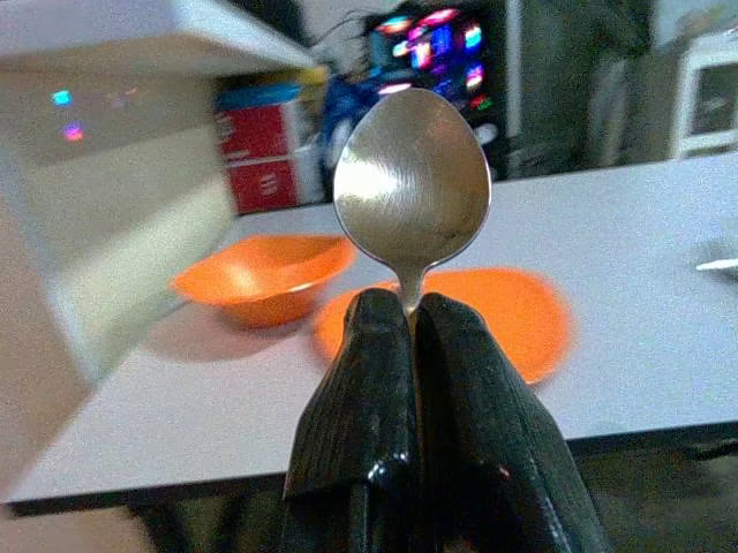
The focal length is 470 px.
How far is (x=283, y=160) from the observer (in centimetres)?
94.9

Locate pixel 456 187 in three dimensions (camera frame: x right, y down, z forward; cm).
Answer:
(2.2, -2.3, 12.3)

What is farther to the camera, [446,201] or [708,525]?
[708,525]

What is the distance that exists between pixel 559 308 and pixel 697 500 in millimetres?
815

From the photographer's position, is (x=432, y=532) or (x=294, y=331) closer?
(x=432, y=532)

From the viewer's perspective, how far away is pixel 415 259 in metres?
0.119

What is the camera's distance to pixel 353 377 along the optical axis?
68 mm

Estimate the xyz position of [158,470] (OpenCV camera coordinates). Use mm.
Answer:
(-150, 135, 328)

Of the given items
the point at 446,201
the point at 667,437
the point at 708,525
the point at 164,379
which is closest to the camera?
the point at 446,201

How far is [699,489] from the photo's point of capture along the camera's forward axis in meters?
0.957

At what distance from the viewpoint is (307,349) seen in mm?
436

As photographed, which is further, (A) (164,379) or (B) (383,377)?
(A) (164,379)

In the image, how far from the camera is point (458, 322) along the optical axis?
0.080 m

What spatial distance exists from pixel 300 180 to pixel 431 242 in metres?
0.880

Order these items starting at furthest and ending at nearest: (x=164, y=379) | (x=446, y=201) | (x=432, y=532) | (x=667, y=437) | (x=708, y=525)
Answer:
(x=708, y=525) > (x=164, y=379) > (x=667, y=437) > (x=446, y=201) > (x=432, y=532)

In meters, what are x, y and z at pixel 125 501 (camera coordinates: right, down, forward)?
(-0.162, 0.147, 0.306)

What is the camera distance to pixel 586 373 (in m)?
0.353

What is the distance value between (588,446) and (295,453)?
0.286 m

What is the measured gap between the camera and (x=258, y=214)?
92.1 centimetres

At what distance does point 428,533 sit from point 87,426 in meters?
0.409

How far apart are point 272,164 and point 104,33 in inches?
23.55

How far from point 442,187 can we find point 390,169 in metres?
0.015

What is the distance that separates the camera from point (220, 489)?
30.8 centimetres
